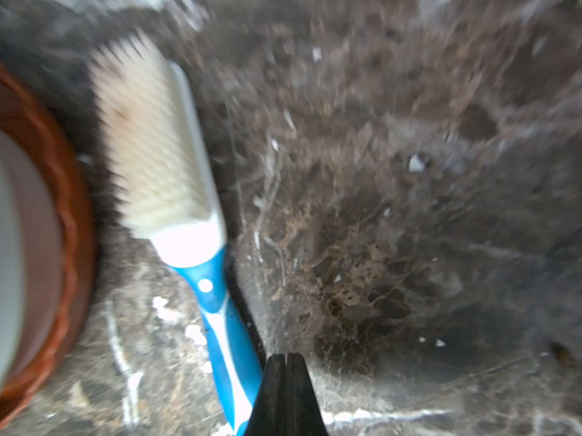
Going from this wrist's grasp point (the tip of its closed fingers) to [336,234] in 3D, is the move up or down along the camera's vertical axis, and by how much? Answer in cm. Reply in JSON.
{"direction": "up", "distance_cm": 4.5}

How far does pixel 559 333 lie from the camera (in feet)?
0.36

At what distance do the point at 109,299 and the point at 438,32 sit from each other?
0.694 ft

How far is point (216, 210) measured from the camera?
0.12 m

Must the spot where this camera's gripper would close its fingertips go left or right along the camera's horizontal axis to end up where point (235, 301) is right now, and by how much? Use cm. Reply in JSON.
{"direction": "left", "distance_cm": 2.7}

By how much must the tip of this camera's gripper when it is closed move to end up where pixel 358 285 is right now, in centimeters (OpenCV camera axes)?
(3.6, -2.2, 2.6)

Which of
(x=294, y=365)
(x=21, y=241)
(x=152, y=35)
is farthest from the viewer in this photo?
(x=152, y=35)

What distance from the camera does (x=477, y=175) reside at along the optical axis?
0.11 meters

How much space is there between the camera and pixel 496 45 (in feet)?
0.37

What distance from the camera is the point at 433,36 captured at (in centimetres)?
11.5

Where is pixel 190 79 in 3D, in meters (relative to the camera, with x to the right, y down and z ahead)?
(-0.054, -0.068, 0.129)

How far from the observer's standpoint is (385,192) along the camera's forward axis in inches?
4.65

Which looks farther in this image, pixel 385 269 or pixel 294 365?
pixel 385 269

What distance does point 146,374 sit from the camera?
13.4 centimetres

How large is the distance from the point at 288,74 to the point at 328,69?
0.02 meters

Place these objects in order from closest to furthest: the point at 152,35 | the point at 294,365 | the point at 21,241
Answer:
the point at 294,365 < the point at 21,241 < the point at 152,35

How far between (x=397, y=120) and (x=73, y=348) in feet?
0.70

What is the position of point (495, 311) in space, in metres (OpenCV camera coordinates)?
(0.092, 0.040, 0.113)

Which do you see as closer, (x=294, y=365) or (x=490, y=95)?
(x=294, y=365)

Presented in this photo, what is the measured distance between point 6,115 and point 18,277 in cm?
7.3

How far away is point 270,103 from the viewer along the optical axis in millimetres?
124

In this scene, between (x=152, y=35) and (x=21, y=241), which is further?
(x=152, y=35)

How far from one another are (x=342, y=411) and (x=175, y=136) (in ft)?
0.49

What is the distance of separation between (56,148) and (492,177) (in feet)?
0.68

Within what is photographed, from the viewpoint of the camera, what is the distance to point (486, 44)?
11.2 centimetres

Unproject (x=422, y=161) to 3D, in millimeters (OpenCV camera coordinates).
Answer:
(60, -24, 116)

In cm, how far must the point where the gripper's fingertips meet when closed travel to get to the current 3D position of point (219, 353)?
4.2
